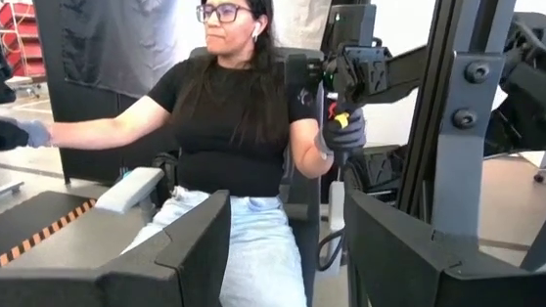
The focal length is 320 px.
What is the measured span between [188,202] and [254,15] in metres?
0.522

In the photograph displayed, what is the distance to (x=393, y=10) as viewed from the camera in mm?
1855

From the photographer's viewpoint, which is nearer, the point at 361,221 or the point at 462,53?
the point at 361,221

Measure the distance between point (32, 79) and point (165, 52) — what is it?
14.702 feet

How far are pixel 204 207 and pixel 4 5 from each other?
21.509 feet

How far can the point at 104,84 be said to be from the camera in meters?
2.177

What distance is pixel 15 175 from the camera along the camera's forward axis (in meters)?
2.585

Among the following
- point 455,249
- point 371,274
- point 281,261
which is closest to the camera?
point 455,249

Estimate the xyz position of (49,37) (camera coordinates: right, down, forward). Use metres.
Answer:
(-1.534, -0.795, 2.077)

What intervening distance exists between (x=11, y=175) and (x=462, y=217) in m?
3.370

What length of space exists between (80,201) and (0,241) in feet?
1.731

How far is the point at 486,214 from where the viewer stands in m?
2.223

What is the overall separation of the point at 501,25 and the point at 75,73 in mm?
2572

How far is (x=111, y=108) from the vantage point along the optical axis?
7.300ft

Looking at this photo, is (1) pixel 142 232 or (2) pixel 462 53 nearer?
(2) pixel 462 53

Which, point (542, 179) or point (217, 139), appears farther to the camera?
point (542, 179)

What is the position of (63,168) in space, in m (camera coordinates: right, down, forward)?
(-1.705, 0.124, 2.488)

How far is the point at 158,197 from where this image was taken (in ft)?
3.041

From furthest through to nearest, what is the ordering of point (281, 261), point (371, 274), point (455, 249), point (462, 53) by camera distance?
1. point (281, 261)
2. point (462, 53)
3. point (371, 274)
4. point (455, 249)

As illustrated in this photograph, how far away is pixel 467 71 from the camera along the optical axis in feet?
0.424

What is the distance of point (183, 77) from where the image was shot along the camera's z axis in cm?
90.9

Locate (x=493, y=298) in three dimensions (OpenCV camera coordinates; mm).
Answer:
(32, 21, 48)

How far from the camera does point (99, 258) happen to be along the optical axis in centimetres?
169.2
